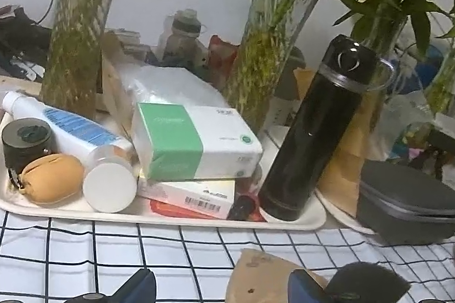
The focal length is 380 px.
When the black flask is dragged toward the photo's centre, which side of it trails, left or right?
A: left
B: right
Answer: B
The tray at (0, 192) would end up on which side, right or left, if the picture were turned through 180°?
A: right
B: left
Answer: A
